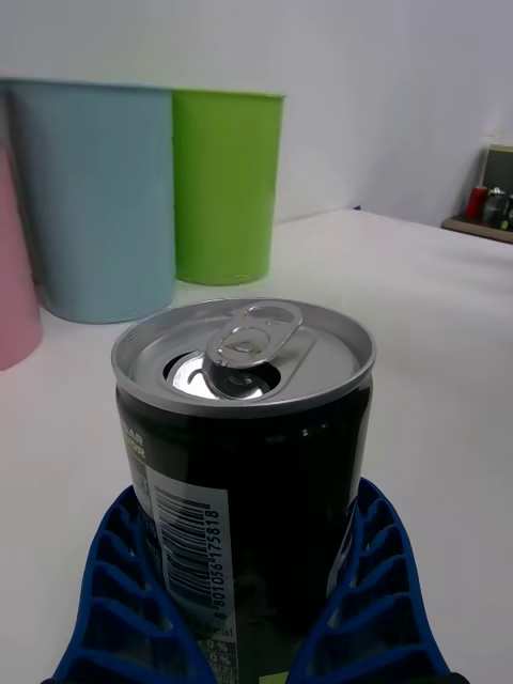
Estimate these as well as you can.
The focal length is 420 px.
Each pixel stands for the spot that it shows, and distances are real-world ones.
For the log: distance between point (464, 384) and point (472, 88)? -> 126.5cm.
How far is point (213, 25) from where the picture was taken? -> 56.8cm.
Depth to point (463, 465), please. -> 29.4cm.
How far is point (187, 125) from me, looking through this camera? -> 45.5cm.
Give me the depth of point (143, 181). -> 39.8cm.
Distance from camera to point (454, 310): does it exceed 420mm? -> Yes.
